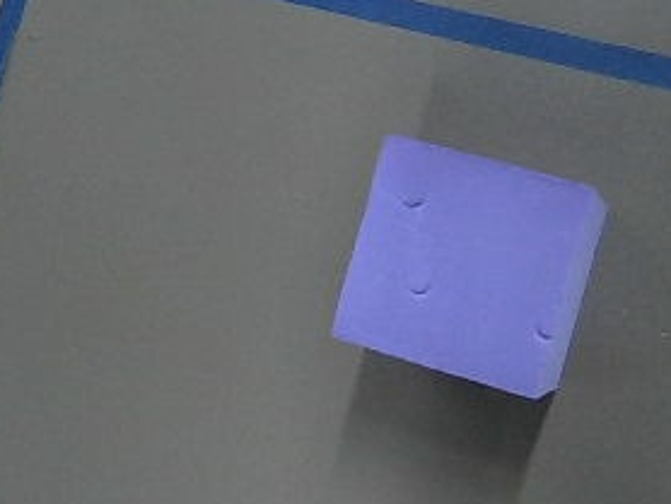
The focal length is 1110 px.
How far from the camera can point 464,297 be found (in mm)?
306

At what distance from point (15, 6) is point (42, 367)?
0.13 meters

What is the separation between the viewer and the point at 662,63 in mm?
355

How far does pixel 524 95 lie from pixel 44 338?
0.636 ft

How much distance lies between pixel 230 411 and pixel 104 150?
105 millimetres

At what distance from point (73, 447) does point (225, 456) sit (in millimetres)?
59

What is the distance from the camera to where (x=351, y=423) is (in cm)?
37.8

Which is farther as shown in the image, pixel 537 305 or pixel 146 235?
pixel 146 235

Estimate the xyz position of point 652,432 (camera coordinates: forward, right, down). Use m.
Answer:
(0.349, 0.101, 0.058)

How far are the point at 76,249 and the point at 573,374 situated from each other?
0.18 meters

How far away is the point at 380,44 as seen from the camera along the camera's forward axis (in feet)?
1.25

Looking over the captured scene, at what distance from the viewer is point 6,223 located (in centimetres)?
42.0

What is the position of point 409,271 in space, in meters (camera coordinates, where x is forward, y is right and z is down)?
(0.311, 0.021, 0.005)

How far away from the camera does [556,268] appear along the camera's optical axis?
0.30m

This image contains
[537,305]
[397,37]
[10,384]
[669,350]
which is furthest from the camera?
[10,384]

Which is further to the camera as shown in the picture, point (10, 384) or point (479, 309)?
point (10, 384)

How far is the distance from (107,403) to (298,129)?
0.396ft

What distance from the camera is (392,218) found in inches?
12.35

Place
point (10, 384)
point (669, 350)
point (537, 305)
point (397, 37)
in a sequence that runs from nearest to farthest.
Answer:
point (537, 305), point (669, 350), point (397, 37), point (10, 384)

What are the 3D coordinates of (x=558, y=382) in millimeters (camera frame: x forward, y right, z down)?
(356, 72, 42)

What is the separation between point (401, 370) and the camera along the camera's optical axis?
37.4cm

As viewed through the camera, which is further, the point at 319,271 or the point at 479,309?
the point at 319,271

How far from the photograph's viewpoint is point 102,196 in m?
0.41
